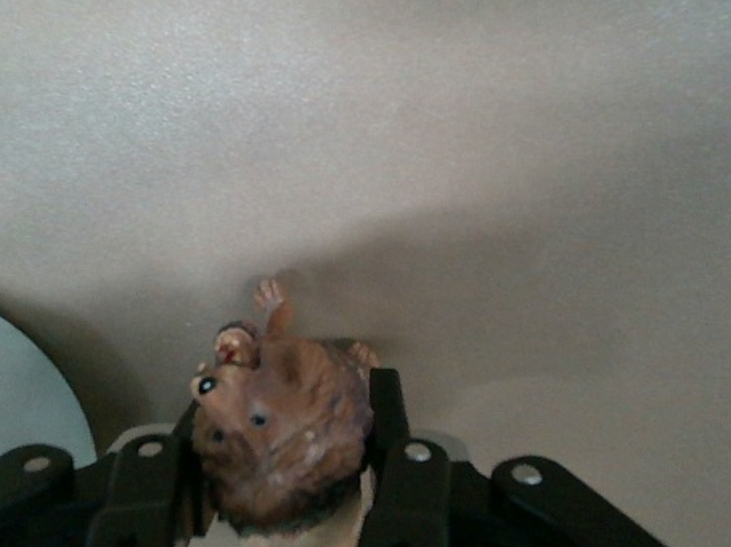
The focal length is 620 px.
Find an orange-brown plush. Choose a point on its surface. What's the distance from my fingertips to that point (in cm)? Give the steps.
Where the fingertips would meet: at (303, 428), depth ≈ 16.4 cm
Orange-brown plush: at (285, 417), depth ≈ 11.4 cm
Ahead = object depth - fingertip depth = 11.4 - 16.4 = -5.0 cm
Right of the fingertips ≈ 0.0 cm
Down from the fingertips ≈ -2.1 cm
Total distance = √(ahead² + right² + down²) = √((-5.0)² + 0.0² + (-2.1)²) = 5.4 cm
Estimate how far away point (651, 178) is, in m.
0.157
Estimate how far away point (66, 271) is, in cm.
18.5
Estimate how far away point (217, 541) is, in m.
0.205
